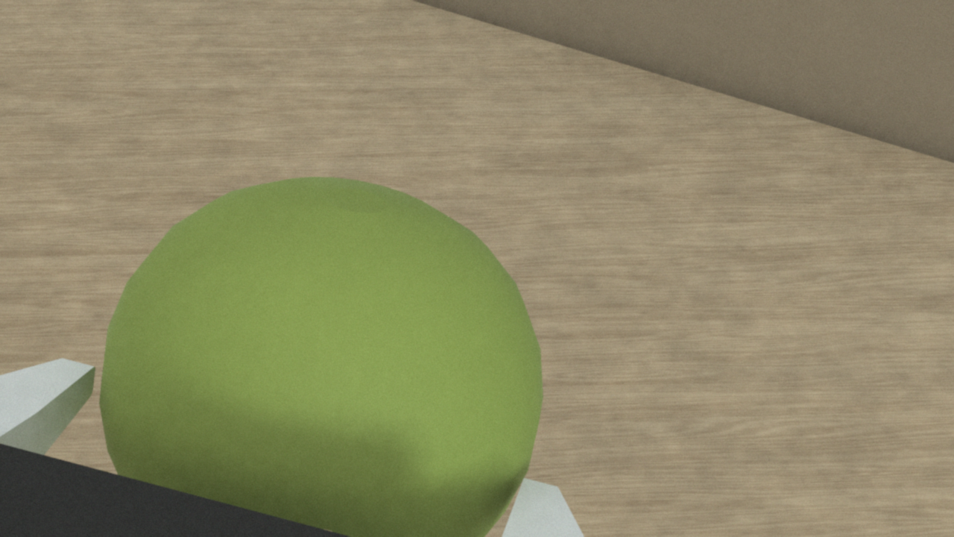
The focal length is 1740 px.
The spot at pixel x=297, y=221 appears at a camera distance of 294mm.
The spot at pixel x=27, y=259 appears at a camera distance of 2264mm.
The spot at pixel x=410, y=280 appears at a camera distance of 288mm.
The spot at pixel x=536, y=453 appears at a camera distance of 1963mm.
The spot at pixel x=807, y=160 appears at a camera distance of 2492mm.
